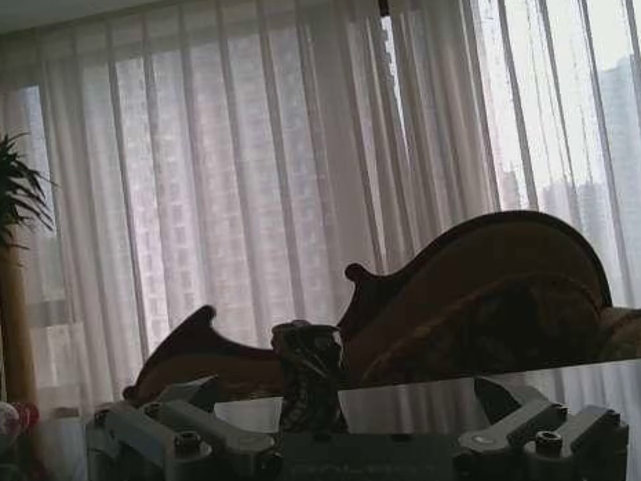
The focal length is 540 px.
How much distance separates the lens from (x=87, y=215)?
2.602 m

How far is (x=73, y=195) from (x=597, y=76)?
245.4cm

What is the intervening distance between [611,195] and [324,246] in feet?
4.089

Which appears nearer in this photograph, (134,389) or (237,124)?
(134,389)

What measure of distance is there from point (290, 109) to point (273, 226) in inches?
21.33

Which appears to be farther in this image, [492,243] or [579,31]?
[579,31]

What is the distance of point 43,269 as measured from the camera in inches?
103.21

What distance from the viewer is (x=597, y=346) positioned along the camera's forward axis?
1.386 m

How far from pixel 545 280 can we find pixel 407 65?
1.331 metres

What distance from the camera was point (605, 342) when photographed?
1363 millimetres

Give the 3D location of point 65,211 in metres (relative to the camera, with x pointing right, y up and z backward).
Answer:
(-1.238, 0.140, -2.621)

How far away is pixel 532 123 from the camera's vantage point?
7.744 ft

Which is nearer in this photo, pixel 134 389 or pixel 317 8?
pixel 134 389

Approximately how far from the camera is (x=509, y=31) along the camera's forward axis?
7.875 ft

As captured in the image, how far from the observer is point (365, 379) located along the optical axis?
1.530m

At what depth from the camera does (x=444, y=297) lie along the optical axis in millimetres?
1708

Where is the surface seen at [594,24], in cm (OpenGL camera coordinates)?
(118.6, 93.6, -234.5)
